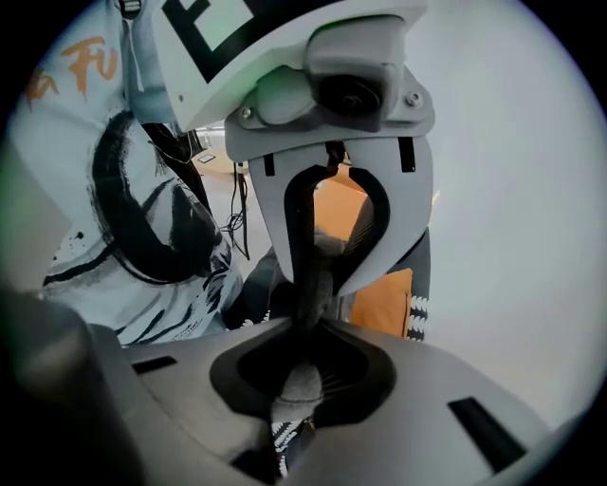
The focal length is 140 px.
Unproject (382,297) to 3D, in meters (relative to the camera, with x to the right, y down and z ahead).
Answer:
(0.230, 0.161, 0.380)

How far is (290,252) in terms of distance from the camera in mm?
111

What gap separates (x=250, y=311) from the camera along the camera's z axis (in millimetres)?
533

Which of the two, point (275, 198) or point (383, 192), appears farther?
point (275, 198)

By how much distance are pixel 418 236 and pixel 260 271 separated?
26.31 inches

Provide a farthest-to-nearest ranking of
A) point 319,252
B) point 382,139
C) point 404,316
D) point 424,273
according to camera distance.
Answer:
point 424,273, point 404,316, point 319,252, point 382,139

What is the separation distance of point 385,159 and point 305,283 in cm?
8.8

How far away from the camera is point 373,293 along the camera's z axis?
40.0 centimetres

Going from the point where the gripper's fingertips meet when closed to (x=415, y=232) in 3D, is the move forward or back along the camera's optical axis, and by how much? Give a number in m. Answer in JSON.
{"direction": "back", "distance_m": 0.034}

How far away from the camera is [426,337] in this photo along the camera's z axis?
0.910 feet

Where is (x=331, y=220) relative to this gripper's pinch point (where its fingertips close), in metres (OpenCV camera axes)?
(0.158, -0.182, 0.701)

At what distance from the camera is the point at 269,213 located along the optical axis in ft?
0.338

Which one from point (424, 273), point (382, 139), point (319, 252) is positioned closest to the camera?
point (382, 139)

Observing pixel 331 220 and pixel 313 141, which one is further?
pixel 331 220

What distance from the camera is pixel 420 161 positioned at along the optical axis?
5.5cm

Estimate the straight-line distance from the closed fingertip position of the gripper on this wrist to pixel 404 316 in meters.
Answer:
0.389

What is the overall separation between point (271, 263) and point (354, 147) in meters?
0.660

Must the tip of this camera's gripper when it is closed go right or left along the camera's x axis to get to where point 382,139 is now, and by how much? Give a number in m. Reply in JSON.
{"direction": "right", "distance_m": 0.045}

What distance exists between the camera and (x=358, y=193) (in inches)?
35.61

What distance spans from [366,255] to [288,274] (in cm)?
6.5

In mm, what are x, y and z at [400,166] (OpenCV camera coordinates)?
(48, -39, 60)

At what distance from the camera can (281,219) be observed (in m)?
0.103

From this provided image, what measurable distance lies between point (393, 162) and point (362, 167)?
0.016 metres

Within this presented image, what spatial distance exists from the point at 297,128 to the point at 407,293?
481 mm

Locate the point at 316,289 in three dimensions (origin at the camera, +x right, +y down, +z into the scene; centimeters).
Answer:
(0.7, 3.0, 9.2)

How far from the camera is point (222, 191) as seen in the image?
5.321 ft
